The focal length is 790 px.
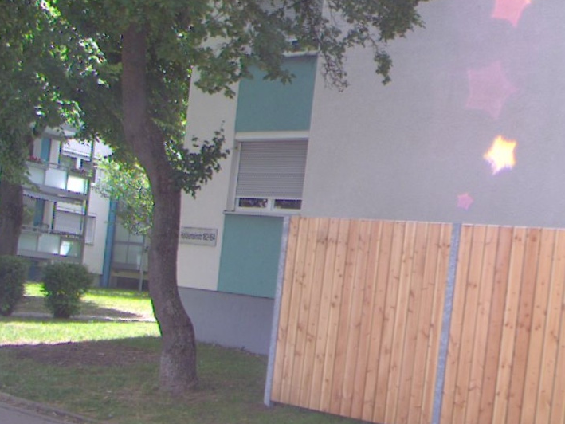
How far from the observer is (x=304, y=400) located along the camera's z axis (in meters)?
7.90

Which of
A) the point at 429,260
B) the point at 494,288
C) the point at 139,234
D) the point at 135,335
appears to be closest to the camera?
the point at 494,288

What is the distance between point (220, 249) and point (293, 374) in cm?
673

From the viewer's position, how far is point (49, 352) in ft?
38.3

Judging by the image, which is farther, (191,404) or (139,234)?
(139,234)

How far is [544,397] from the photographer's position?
616 cm

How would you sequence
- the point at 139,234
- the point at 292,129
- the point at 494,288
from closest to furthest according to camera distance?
the point at 494,288
the point at 292,129
the point at 139,234

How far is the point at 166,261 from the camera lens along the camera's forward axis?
29.1ft

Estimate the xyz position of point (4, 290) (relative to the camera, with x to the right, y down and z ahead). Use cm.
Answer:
(-539, 157, 1685)

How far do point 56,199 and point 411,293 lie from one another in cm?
3035

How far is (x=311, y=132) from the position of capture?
13.6 metres

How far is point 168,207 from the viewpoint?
8945 mm

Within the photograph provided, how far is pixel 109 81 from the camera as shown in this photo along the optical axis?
853 centimetres

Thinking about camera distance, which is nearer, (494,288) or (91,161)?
(494,288)

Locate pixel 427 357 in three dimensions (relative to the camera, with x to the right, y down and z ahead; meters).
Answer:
(1.31, 1.26, 6.99)

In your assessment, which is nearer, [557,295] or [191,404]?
[557,295]

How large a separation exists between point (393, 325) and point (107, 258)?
34.4 m

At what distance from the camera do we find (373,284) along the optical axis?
7.53 metres

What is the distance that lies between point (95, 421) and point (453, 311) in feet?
10.9

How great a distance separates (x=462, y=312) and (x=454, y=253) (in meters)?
0.53

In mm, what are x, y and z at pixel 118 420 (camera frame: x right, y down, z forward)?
(-1468, 1828, 7360)

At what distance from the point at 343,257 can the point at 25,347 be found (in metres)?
5.99

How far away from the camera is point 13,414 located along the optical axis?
759 cm
